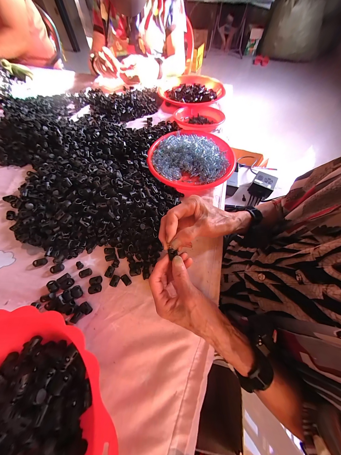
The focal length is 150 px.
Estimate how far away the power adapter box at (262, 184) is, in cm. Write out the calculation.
Endpoints: (266, 173), (257, 197)
True size ≈ 9.5 cm
Apparent size = √((266 - 257)² + (197 - 173)²) = 26 px
Distance = focal length × true size / apparent size = 150 × 9.5 / 26 = 54.8 cm
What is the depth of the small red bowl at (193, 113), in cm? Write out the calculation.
Endpoints: (173, 114), (224, 121)
True size ≈ 16.8 cm
Apparent size = √((224 - 173)² + (121 - 114)²) = 51 px
Distance = focal length × true size / apparent size = 150 × 16.8 / 51 = 49.4 cm
